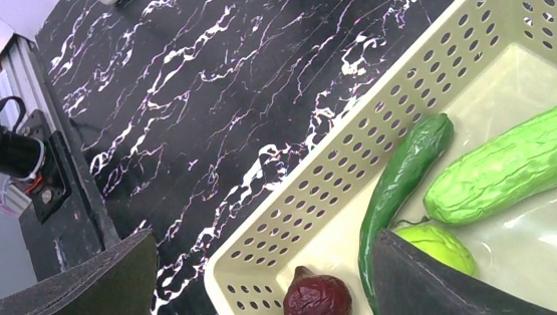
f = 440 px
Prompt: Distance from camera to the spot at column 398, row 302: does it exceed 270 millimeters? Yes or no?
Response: No

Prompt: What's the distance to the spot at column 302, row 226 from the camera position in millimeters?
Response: Around 344 millimeters

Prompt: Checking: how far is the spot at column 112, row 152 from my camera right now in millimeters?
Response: Around 559 millimeters

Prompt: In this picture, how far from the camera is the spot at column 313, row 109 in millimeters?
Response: Around 410 millimeters

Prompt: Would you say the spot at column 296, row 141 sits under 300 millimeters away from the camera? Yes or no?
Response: No

